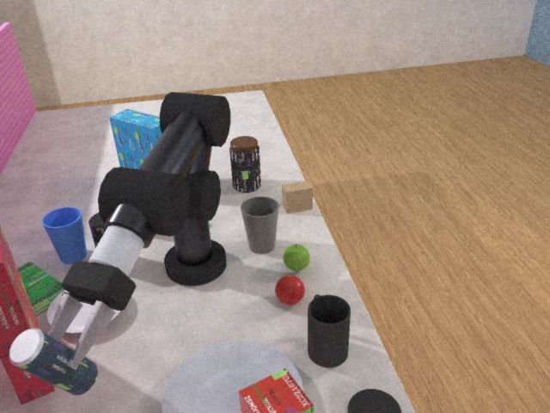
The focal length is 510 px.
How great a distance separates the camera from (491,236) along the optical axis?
225.3cm

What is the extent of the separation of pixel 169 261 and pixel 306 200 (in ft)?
1.322

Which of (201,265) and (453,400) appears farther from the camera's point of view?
(453,400)

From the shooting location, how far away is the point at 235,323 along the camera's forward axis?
103.0cm

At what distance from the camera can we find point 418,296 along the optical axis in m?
1.948

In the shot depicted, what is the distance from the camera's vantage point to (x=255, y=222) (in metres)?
1.156

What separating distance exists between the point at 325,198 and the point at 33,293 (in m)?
1.661

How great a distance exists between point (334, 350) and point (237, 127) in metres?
1.105

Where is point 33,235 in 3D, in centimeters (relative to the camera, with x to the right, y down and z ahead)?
(-61.5, 7.3, 131.5)

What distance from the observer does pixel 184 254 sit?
3.664ft

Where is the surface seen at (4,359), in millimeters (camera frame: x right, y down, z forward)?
(-433, 245, 826)

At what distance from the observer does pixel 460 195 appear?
254.3 cm

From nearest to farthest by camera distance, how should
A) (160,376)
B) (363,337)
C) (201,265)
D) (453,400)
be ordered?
(160,376) < (363,337) < (201,265) < (453,400)

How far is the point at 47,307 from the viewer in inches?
42.68

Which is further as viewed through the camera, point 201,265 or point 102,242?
point 201,265

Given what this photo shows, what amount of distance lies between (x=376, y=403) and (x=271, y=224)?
0.461 meters

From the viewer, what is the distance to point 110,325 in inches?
40.78
